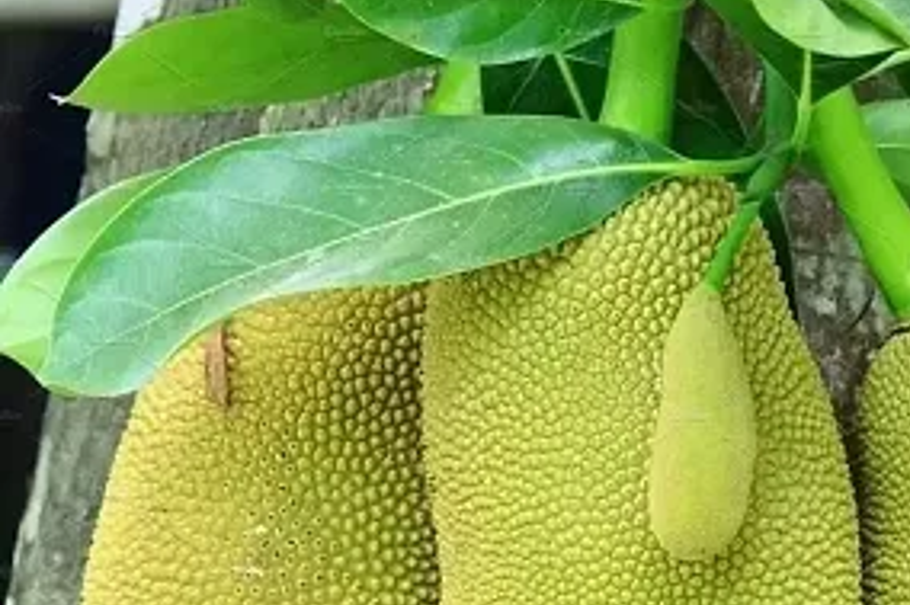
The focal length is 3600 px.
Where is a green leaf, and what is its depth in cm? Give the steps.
Location: (334, 225)
Endpoints: (59, 308), (674, 155)
Apparent size = sqrt((674 - 59)^2 + (308 - 155)^2) = 634 px
Physical size: about 18.2 cm
Depth = focal length * physical size / apparent size = 3600 * 18.2 / 634 = 103.3 cm
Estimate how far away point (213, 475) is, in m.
1.11
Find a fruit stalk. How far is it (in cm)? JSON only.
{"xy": [879, 212], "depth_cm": 112.1}
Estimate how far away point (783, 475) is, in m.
1.07
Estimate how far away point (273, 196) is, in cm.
103.2
